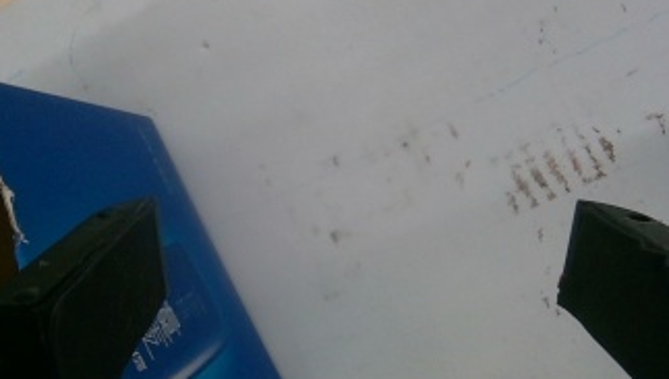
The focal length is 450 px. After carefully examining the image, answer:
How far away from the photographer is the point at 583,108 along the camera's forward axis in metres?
0.287

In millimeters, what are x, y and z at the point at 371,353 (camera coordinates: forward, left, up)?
(311, -25, -113)

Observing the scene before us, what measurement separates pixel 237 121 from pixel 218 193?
52mm

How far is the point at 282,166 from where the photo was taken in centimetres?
30.6

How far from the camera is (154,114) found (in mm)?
310

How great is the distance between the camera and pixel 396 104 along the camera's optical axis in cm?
29.6

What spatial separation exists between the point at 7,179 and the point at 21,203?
0.010 meters

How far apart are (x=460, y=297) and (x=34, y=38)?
0.352m

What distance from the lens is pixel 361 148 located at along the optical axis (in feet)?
0.985

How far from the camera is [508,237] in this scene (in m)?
0.297

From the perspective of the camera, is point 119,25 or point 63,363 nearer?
point 63,363

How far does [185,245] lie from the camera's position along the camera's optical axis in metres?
0.271

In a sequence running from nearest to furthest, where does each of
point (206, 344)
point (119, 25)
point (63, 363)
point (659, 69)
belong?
point (63, 363) < point (206, 344) < point (659, 69) < point (119, 25)

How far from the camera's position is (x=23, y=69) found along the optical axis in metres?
0.317

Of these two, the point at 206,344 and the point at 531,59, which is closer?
the point at 206,344

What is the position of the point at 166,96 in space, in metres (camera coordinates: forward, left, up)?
(0.309, 0.117, 0.065)

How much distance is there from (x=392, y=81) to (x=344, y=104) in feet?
0.112

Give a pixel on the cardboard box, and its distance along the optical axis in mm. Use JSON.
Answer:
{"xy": [189, 280], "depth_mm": 255}
